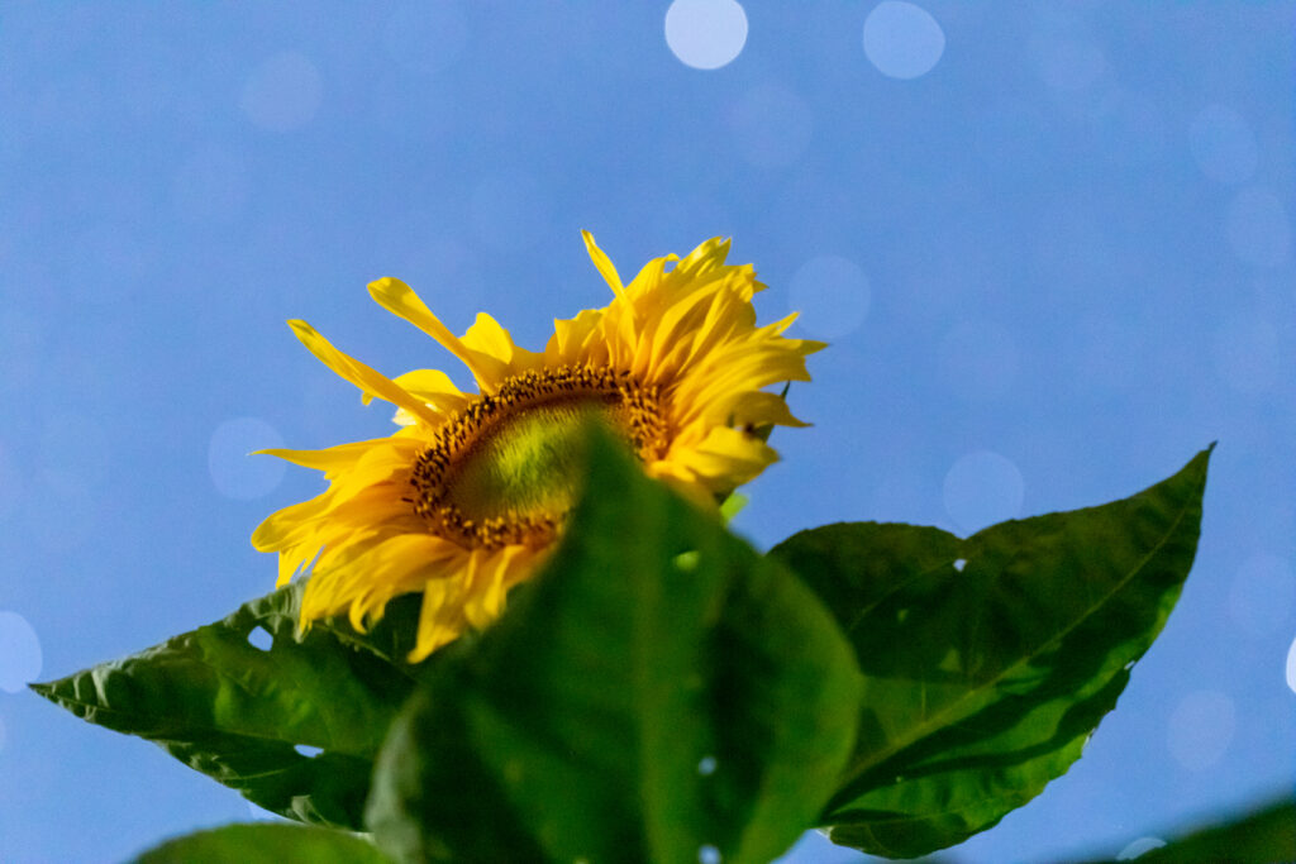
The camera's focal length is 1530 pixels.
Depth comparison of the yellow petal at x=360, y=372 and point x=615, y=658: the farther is the yellow petal at x=360, y=372.
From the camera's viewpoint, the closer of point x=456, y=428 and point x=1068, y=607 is point x=1068, y=607.
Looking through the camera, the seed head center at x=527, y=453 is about 57.3 cm away.
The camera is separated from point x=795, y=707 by 31.8 cm.
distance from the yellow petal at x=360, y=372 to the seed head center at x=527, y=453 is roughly 7.0 cm
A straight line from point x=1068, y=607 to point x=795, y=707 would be 12.0 cm long.
